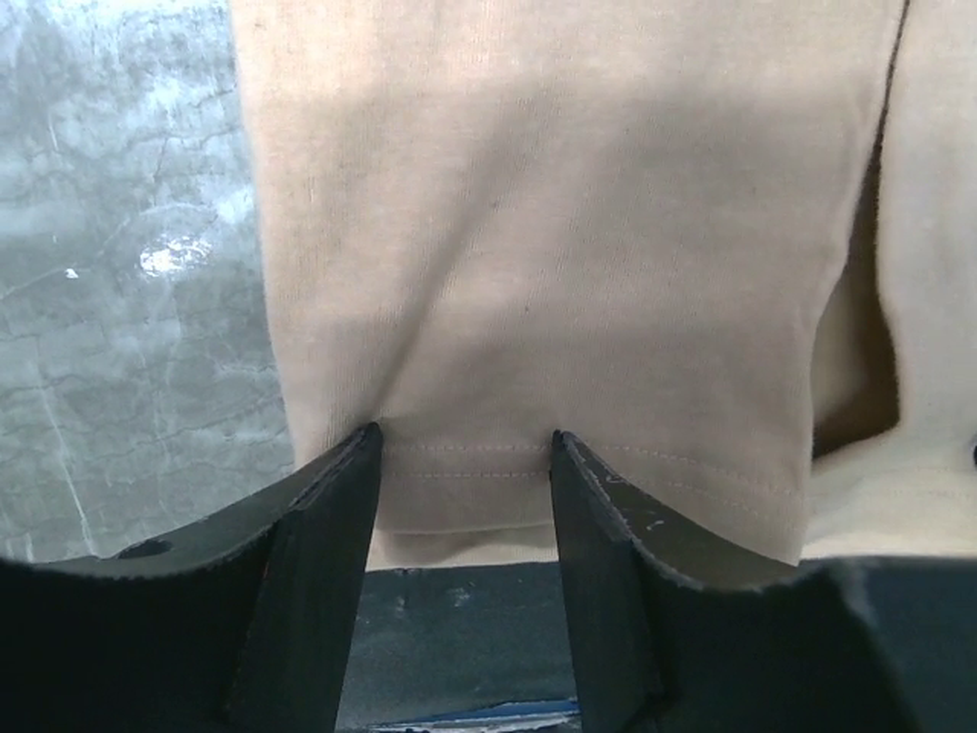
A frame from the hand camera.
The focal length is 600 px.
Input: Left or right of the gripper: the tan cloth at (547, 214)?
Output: right
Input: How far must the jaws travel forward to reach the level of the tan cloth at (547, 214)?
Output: 0.027 meters
